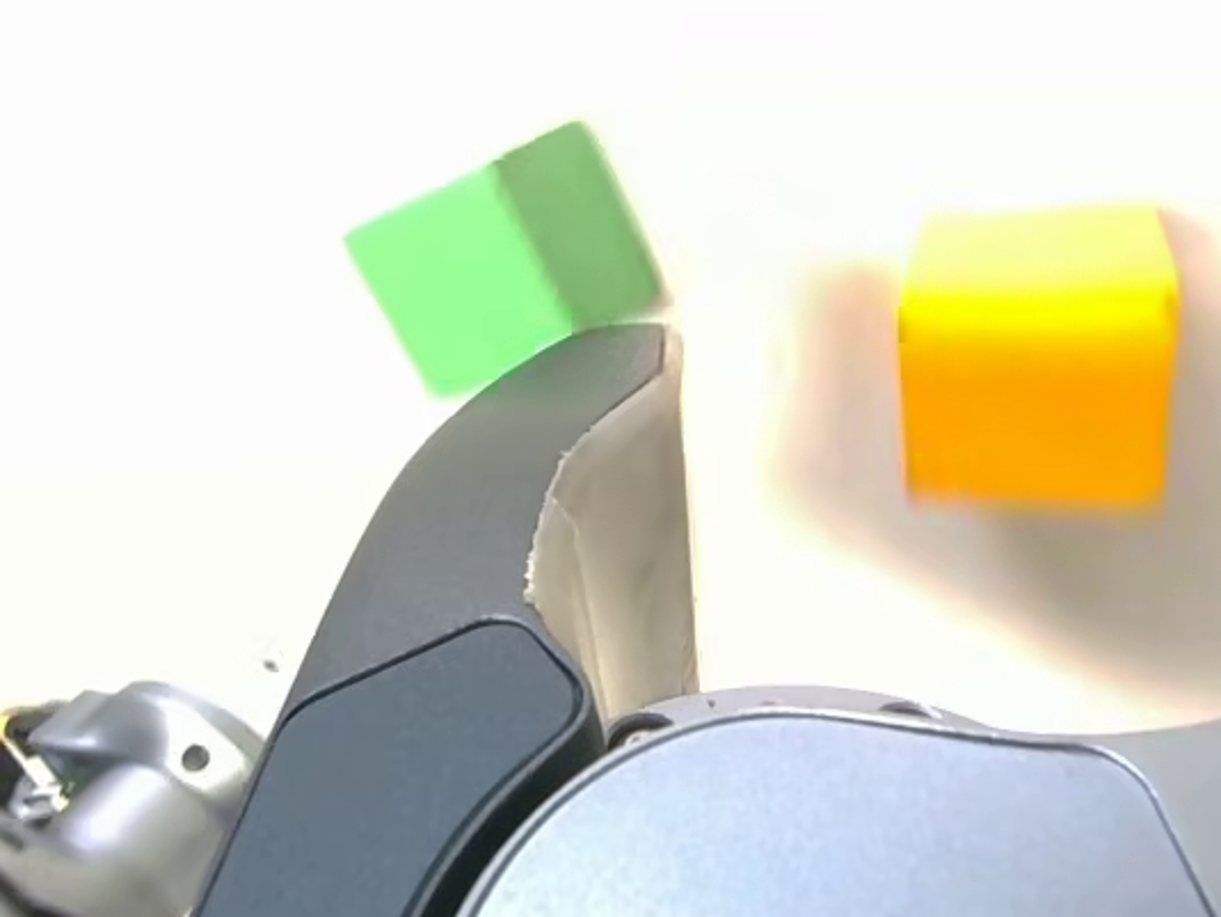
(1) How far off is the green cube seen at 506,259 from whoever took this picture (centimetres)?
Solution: ~16.1 centimetres
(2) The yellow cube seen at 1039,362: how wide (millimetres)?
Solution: ~39 millimetres
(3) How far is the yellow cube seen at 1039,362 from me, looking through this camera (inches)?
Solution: ~5.3 inches
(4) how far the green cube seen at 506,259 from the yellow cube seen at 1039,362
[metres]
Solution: ~0.092 metres
